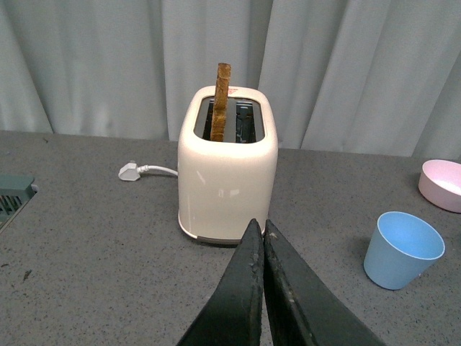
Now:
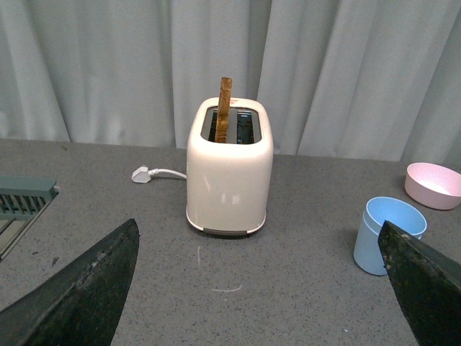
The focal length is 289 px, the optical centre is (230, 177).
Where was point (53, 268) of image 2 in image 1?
[24, 284]
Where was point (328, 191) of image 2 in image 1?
[335, 191]
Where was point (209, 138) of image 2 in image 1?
[203, 135]
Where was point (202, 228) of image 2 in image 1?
[195, 236]
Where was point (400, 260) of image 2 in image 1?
on the gripper
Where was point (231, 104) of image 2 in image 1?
[230, 94]
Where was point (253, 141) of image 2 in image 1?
[254, 138]
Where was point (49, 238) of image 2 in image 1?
[22, 246]
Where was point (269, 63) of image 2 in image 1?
[273, 47]
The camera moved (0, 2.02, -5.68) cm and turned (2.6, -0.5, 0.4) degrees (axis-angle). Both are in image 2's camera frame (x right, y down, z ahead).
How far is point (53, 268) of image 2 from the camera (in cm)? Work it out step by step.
Same point in image 1: (24, 284)
Lens distortion: small
With the camera's turn undone = (24, 284) rotated by (-2.6, 0.5, -0.4) degrees = (25, 300)
Parallax in y = 300 - 268 = 32 px
Pixels from centre = 300 - 177 = 123 px
Depth = (focal length * move down - pixels from centre * move ahead) / parallax = (289 * 2.02 - 123 * (-5.68)) / 32 = (583.78 - (-698.64)) / 32 = 1282.42 / 32 = 40.1 cm
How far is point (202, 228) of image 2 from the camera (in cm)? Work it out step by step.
Same point in image 1: (195, 236)
Lens distortion: small
With the camera's turn undone = (195, 236) rotated by (-2.6, 0.5, -0.4) degrees = (198, 250)
Parallax in y = 250 - 228 = 22 px
Pixels from centre = 250 - 177 = 73 px
Depth = (focal length * move down - pixels from centre * move ahead) / parallax = (289 * 2.02 - 73 * (-5.68)) / 22 = (583.78 - (-414.64)) / 22 = 998.42 / 22 = 45.4 cm
